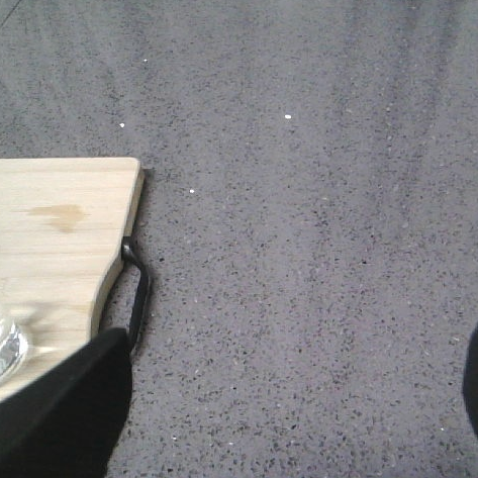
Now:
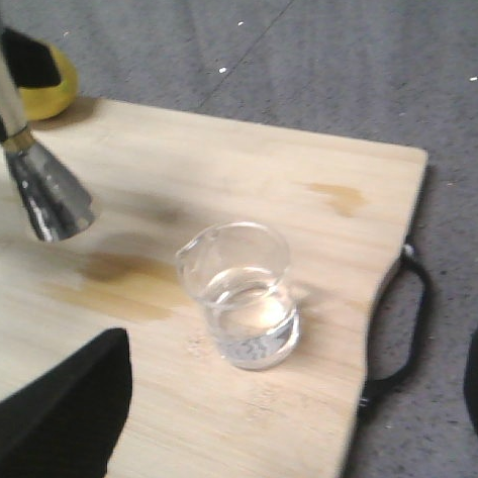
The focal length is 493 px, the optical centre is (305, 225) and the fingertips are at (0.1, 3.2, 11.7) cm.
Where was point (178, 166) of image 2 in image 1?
out of view
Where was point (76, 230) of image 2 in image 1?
out of view
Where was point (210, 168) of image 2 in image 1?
out of view
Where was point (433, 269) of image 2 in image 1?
[153, 258]
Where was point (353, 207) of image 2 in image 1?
[73, 222]
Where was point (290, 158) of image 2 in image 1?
[9, 187]
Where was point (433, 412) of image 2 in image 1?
[153, 372]
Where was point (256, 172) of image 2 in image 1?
out of view
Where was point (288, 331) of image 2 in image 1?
[15, 348]
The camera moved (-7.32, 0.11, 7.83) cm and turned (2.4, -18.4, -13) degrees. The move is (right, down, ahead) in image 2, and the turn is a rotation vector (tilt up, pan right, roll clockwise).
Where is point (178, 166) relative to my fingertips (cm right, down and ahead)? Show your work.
Same point in image 1: out of view, so can't triangulate
Estimated depth: about 35.8 cm
Right of the camera = (x - centre x) * depth / focal length = (178 - 305) * 35.8 / 493 = -9.2 cm
Down from the camera = (y - centre y) * depth / focal length = (166 - 225) * 35.8 / 493 = -4.3 cm
Offset = (right, down, depth) - fingertips = (-9.2, -4.3, 35.8) - (0.1, 3.2, 11.7) = (-9.3, -7.5, 24.1) cm
Would the fingertips close on that exact spot? no
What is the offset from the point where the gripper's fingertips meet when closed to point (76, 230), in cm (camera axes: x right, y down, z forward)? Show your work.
Same point in image 1: out of view, so can't triangulate
Estimated depth: about 26.0 cm
Right of the camera = (x - centre x) * depth / focal length = (76 - 305) * 26.0 / 493 = -12.1 cm
Down from the camera = (y - centre y) * depth / focal length = (230 - 225) * 26.0 / 493 = 0.3 cm
Offset = (right, down, depth) - fingertips = (-12.1, 0.3, 26.0) - (0.1, 3.2, 11.7) = (-12.2, -2.9, 14.3) cm
Would the fingertips close on that exact spot? no
